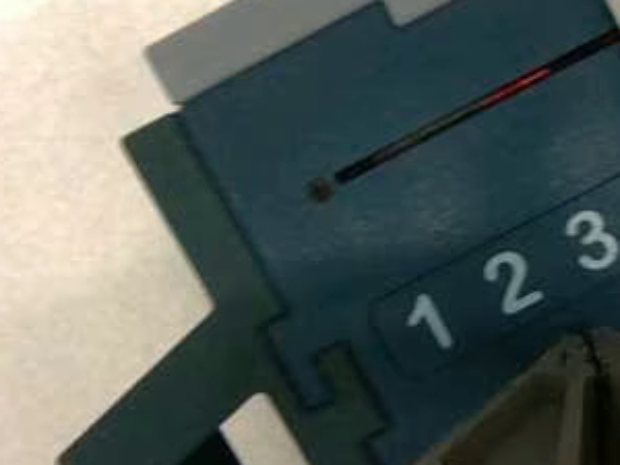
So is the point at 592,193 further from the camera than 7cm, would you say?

Yes.

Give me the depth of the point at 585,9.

Approximately 13.4cm.

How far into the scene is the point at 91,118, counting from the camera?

Approximately 24.5cm.

